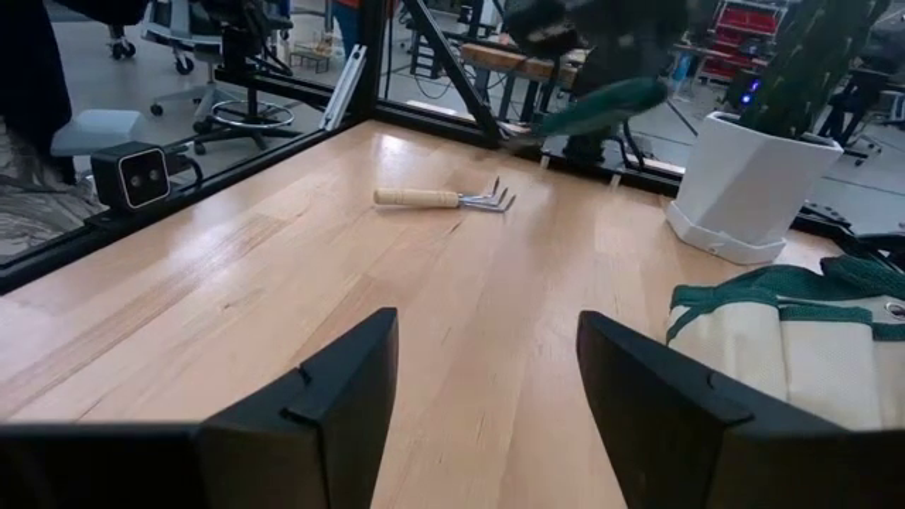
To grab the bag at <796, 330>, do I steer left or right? right
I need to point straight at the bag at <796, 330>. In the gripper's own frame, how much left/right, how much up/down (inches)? right by 6.4, down by 2.4
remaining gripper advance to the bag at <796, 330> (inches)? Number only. 4.1
